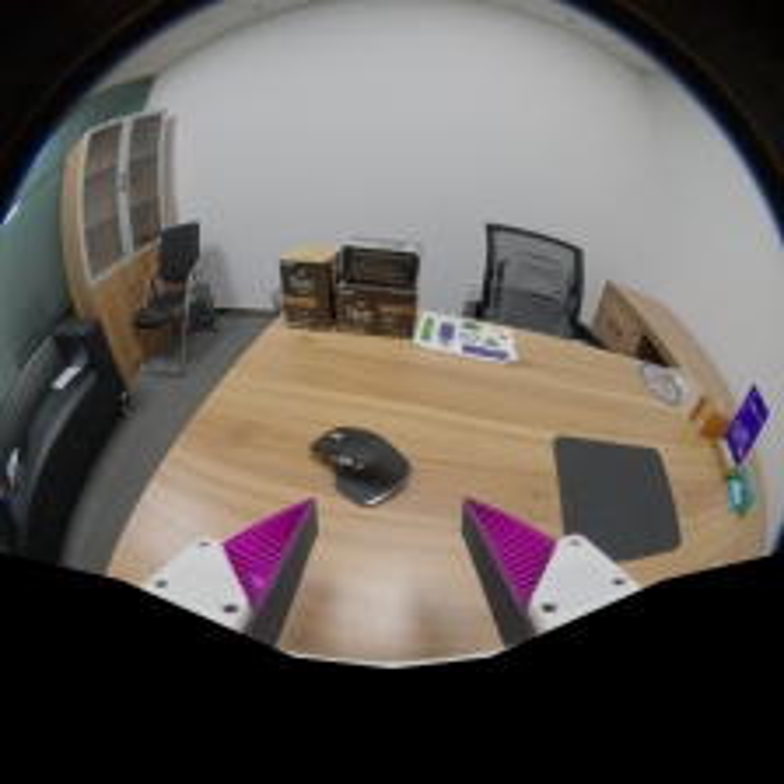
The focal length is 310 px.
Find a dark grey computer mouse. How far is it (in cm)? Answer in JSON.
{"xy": [369, 470], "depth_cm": 35.2}
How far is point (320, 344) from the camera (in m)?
0.55
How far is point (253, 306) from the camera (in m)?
2.01
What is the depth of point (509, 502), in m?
0.34
